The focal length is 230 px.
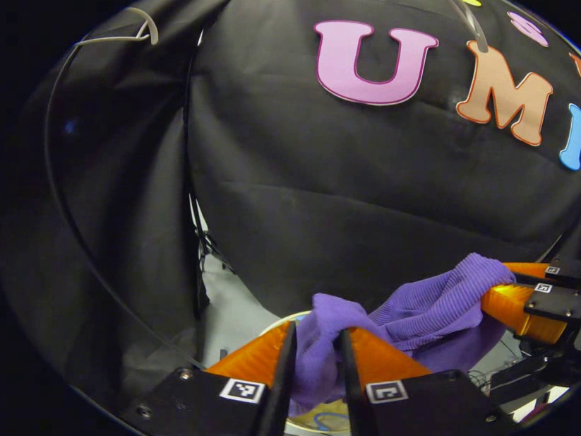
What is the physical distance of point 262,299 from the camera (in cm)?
94.2

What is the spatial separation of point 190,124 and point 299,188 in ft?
1.256

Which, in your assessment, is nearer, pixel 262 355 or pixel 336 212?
pixel 262 355

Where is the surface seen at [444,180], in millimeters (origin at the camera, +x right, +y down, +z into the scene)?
(394, -116, 479)

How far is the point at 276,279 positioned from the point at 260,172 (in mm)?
469

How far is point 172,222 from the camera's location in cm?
62.6

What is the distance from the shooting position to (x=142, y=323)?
0.588m

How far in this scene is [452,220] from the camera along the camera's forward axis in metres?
0.529

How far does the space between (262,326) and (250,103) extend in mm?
1046

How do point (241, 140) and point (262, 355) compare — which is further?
point (241, 140)

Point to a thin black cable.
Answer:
(57, 198)

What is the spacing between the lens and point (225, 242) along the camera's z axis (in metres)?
0.785

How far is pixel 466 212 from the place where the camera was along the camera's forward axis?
0.503 m

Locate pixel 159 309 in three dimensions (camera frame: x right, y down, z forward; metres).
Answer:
(-0.491, 0.365, 0.659)

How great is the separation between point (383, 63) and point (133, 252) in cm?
82.8

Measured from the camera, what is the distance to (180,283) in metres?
0.734

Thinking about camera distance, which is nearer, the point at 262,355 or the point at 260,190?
the point at 262,355

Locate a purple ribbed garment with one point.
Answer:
(428, 306)

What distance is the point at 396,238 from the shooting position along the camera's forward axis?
610 mm
